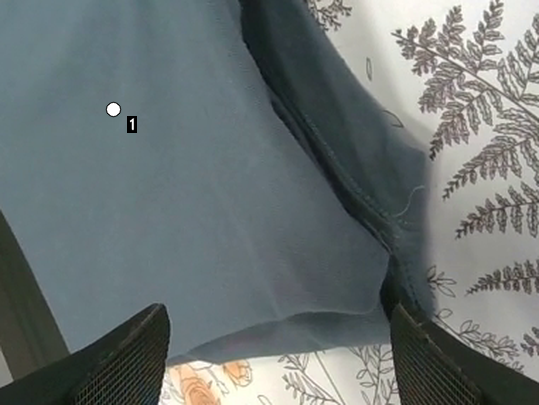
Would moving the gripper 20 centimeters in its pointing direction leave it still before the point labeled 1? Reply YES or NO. NO.
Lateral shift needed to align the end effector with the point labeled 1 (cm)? 6 centimeters to the left.
